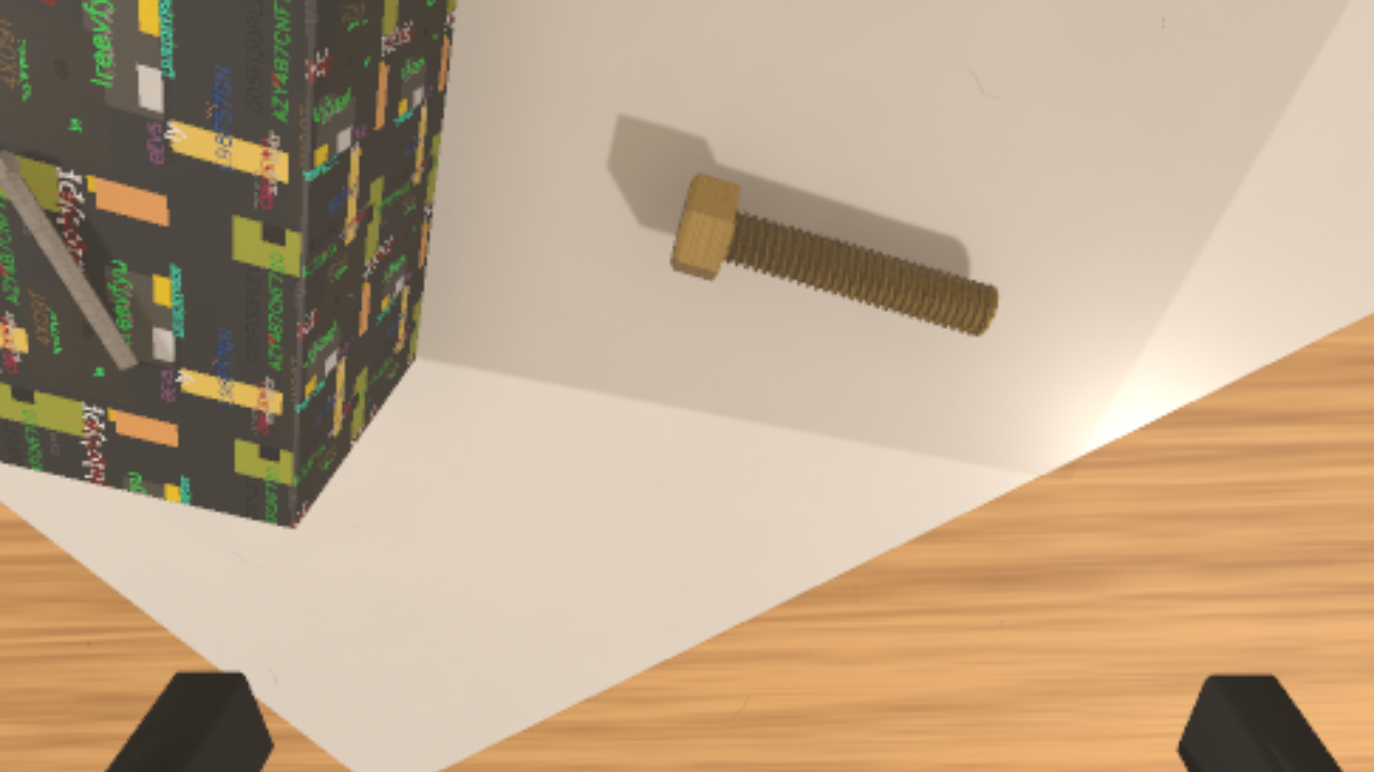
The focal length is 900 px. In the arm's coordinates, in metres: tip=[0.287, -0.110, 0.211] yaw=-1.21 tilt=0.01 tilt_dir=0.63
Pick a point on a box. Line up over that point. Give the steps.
Box: at (219, 210)
Going straight down, the gripper lands at: (727, 248)
Gap right in the image ~ -0.096 m
Gap up in the image ~ 0.031 m
Image right, in the arm's axes = (cos(yaw), sin(yaw)) = (cos(-1.21), sin(-1.21)) = (0.353, -0.936)
Image up, in the arm's axes = (-sin(yaw), cos(yaw)) = (0.936, 0.353)
Move = gap right * image right + gap up * image up = -0.096 * (0.353, -0.936) + 0.031 * (0.936, 0.353) = (-0.005, 0.101) m
Target = tip + move = (0.287, -0.110) + (-0.005, 0.101) = (0.282, -0.009) m
Length of the move = sqrt((-0.005)**2 + 0.101**2) = 0.101 m
Lined up already (within 0.02 m)? 0.101 >= 0.02, so no
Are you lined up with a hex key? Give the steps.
Hex key: at (63, 261)
Going straight down, the gripper lands at: (727, 248)
Gap right in the image ~ -0.126 m
Gap up in the image ~ 0.022 m
Image right, in the arm's axes = (cos(yaw), sin(yaw)) = (cos(-1.21), sin(-1.21)) = (0.353, -0.936)
Image up, in the arm's axes = (-sin(yaw), cos(yaw)) = (0.936, 0.353)
Move = gap right * image right + gap up * image up = -0.126 * (0.353, -0.936) + 0.022 * (0.936, 0.353) = (-0.024, 0.126) m
Target = tip + move = (0.287, -0.110) + (-0.024, 0.126) = (0.263, 0.016) m
Length of the move = sqrt((-0.024)**2 + 0.126**2) = 0.128 m
Lined up (within 0.02 m)? 0.128 >= 0.02, so no
